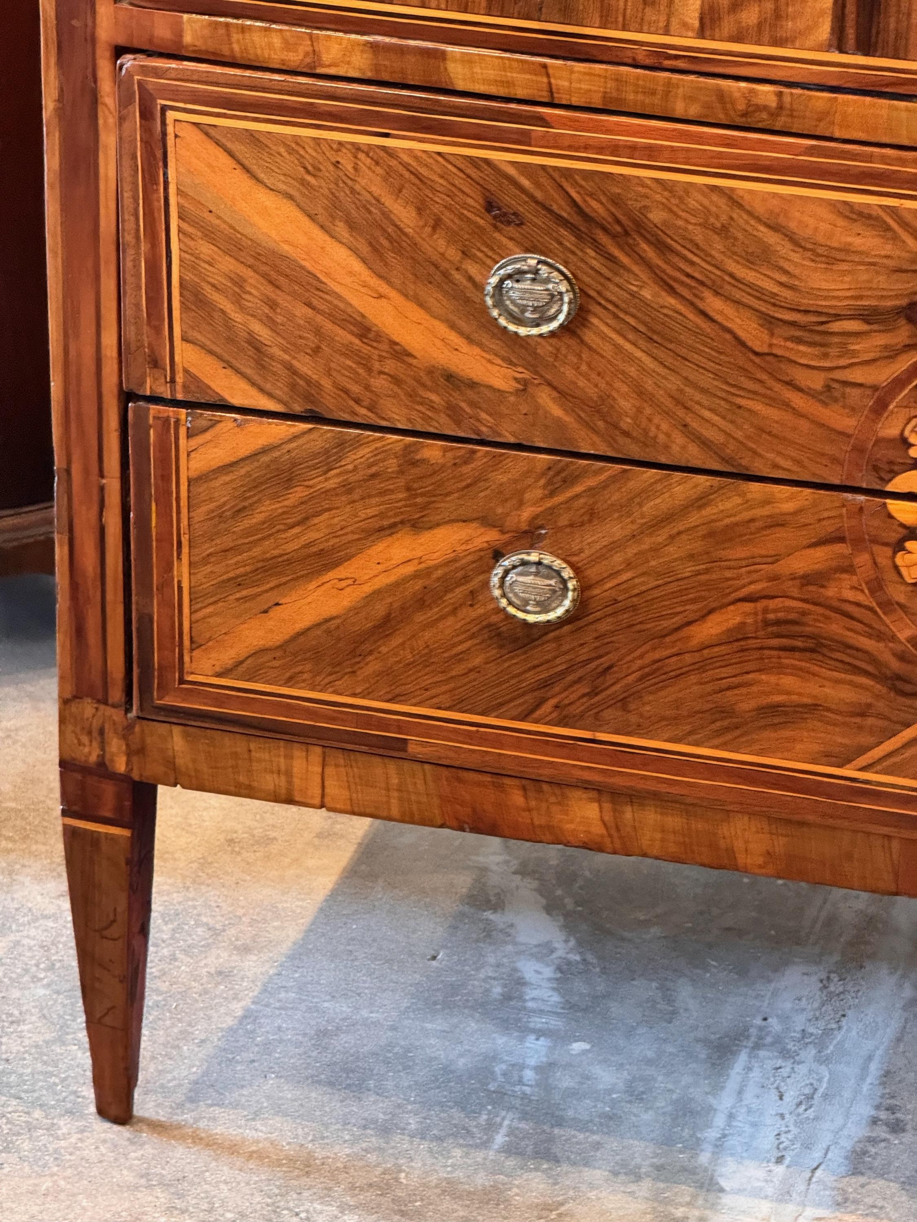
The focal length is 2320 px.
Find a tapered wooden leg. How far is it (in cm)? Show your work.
Pixel: (110, 920)
Opposite edges: (105, 774), (117, 1123)
Apparent span = √((117 - 105)² + (1123 - 774)²) = 349 px
True span ≈ 20.5 cm
Depth = focal length · true span / apparent span = 2320 · 20.5 / 349 = 136.3 cm
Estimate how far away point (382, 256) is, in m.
1.190
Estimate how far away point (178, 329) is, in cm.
122.5
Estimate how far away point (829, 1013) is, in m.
1.541
